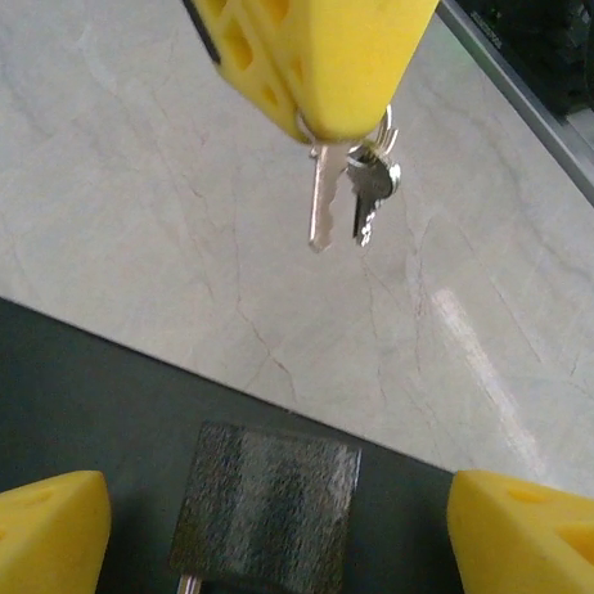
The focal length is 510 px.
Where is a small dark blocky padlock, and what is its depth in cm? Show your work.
Position in the image: (268, 493)
Opposite edges: (179, 514), (345, 541)
Apparent size = sqrt((345 - 179)**2 + (541 - 514)**2) = 168 px
Actual size ~ 3.0 cm
Depth = focal length * actual size / apparent size = 510 * 3.0 / 168 = 9.1 cm
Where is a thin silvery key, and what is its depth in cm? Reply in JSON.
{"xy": [322, 203], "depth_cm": 10.7}
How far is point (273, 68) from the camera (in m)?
0.107
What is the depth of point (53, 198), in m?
0.357
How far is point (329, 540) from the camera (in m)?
0.089
